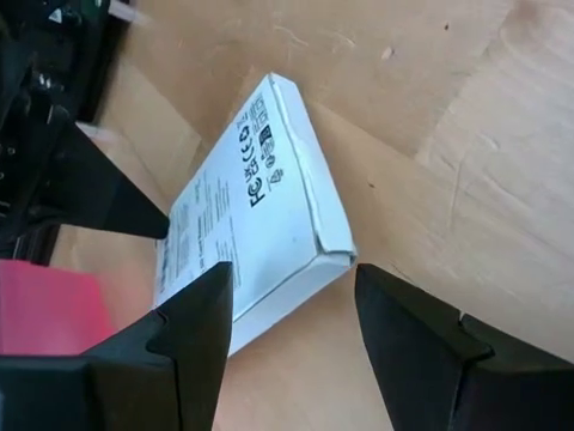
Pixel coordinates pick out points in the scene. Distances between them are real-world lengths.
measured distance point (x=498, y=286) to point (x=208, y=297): 7.2 centimeters
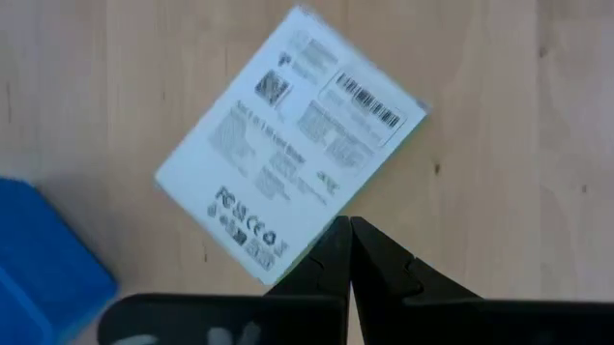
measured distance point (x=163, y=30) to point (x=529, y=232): 22.5 centimeters
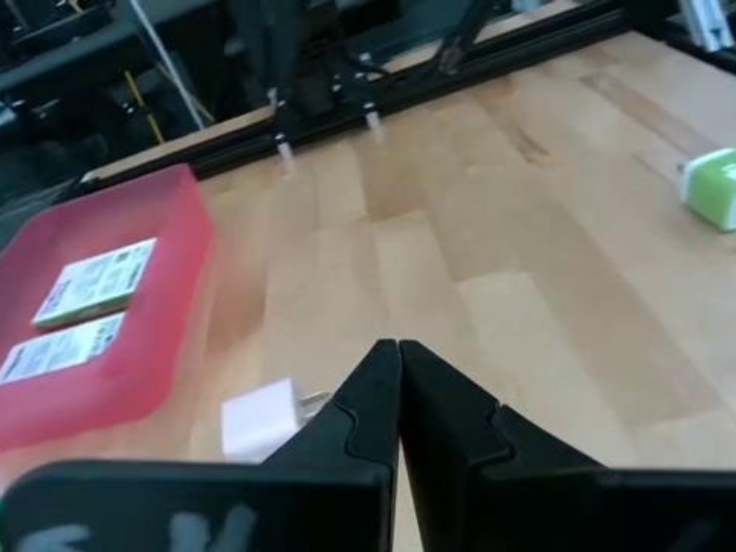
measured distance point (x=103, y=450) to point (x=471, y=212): 31.5 centimeters
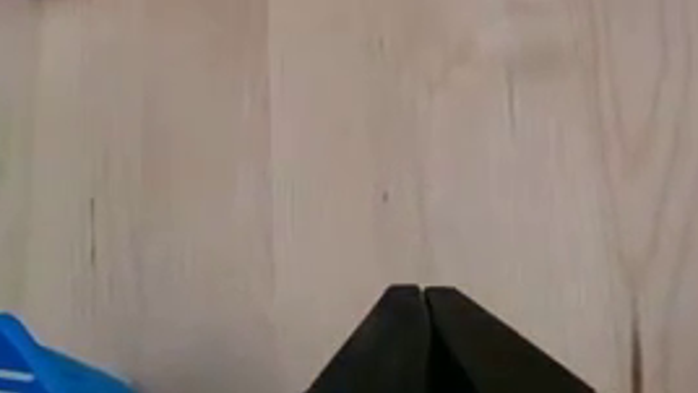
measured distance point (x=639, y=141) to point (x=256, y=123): 11.2 centimeters
